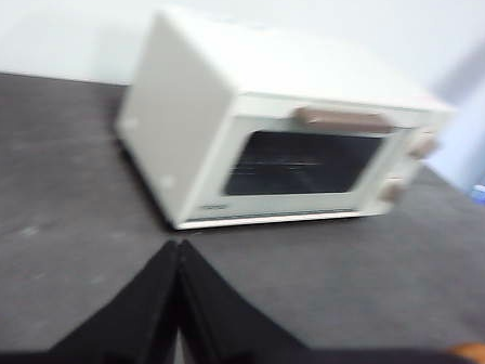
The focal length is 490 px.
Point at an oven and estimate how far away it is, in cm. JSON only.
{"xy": [276, 129], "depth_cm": 49.8}
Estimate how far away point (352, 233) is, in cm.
65.6
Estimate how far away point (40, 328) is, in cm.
39.2
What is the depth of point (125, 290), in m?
0.101
